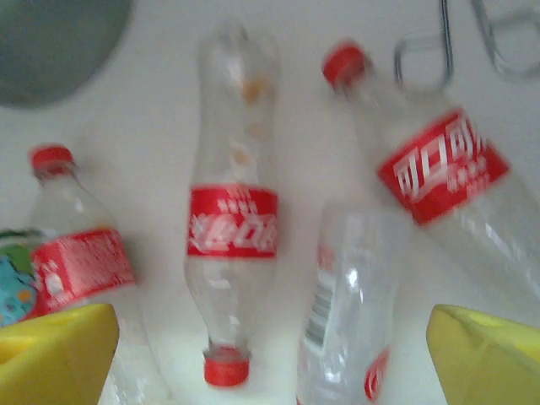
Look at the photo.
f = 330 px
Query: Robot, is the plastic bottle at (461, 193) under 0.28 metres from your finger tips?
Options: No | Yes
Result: Yes
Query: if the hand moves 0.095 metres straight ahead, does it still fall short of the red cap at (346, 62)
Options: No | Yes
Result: Yes
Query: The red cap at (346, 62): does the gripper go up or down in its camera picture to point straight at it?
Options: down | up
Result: up
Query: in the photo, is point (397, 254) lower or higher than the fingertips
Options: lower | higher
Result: higher
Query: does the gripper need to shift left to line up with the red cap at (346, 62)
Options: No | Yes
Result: No
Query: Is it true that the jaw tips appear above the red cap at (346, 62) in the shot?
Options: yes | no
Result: no
